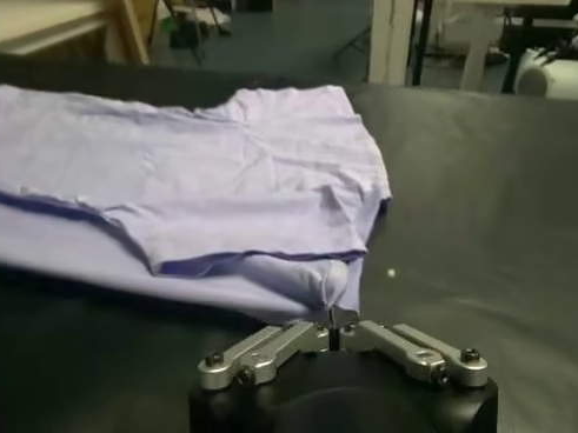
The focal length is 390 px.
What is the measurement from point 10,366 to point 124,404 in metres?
0.08

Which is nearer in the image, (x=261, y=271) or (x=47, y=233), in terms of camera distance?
(x=261, y=271)

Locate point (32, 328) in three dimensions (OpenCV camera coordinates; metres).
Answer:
(-0.165, 0.072, 0.255)

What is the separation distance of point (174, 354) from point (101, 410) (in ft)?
0.15

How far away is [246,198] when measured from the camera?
31.1 centimetres

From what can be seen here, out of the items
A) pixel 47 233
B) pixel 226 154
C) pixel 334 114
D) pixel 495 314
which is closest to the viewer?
pixel 495 314

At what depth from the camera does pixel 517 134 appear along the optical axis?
41.0 centimetres

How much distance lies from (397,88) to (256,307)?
37.0cm

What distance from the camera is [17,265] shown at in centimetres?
29.0

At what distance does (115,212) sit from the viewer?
0.32 metres

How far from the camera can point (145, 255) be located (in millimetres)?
294

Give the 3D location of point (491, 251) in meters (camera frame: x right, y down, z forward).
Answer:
(0.154, 0.026, 0.285)

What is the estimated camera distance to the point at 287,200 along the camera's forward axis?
308 millimetres

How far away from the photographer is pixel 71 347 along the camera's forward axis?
24.4 centimetres

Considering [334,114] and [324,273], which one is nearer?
[324,273]

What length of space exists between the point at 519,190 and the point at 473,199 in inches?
1.91

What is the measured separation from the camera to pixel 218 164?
353mm

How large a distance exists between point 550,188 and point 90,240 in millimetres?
395

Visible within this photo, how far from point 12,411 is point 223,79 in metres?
0.45

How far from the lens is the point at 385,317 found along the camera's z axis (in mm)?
250

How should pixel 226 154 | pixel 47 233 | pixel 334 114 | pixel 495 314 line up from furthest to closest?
pixel 334 114
pixel 226 154
pixel 47 233
pixel 495 314

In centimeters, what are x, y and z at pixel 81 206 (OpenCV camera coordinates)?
(-16.9, -0.8, 32.4)
